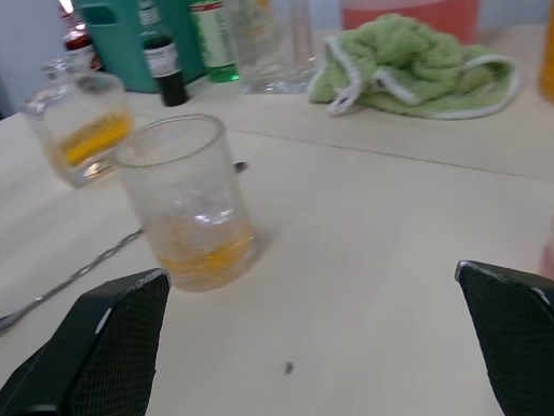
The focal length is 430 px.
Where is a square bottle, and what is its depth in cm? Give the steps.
Position in the image: (79, 128)
Edges: (50, 161), (113, 76)
Apparent size = √((113 − 50)² + (161 − 76)²) = 106 px
Physical size ≈ 10.7 cm
Depth = focal length × physical size / apparent size = 430 × 10.7 / 106 = 43.4 cm
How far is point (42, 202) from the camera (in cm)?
41.8
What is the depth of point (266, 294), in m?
0.266
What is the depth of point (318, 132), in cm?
43.3
